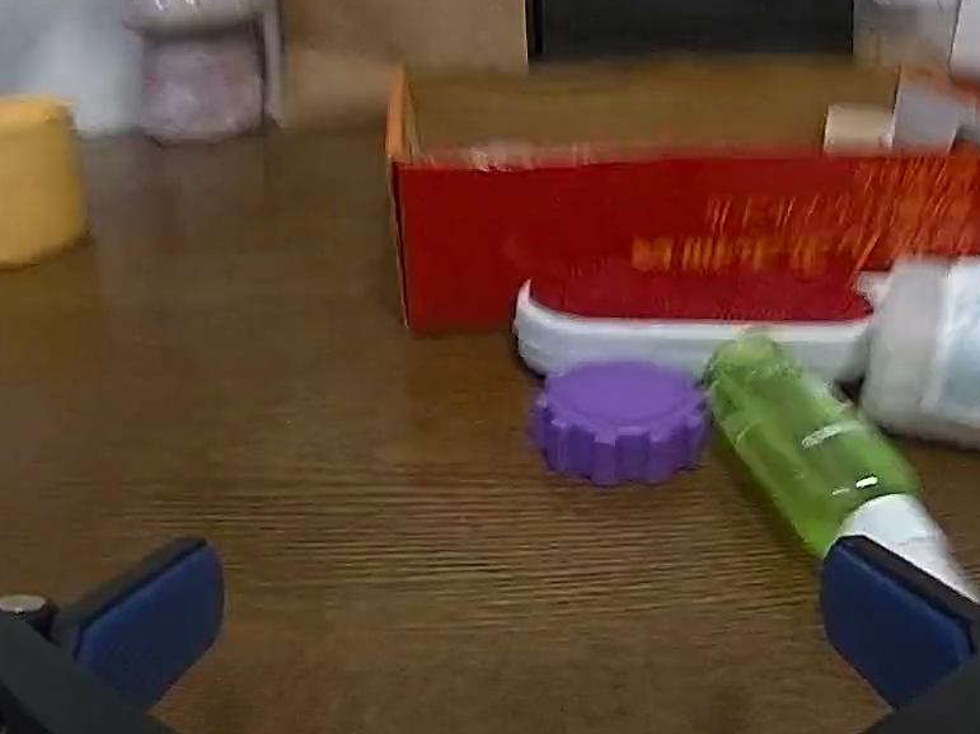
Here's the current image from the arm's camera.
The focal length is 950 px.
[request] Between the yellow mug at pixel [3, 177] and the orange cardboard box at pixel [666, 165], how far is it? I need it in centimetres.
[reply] 34.6 cm
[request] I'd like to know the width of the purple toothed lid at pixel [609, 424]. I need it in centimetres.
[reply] 5.3 cm
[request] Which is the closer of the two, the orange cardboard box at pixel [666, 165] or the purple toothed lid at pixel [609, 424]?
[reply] the purple toothed lid
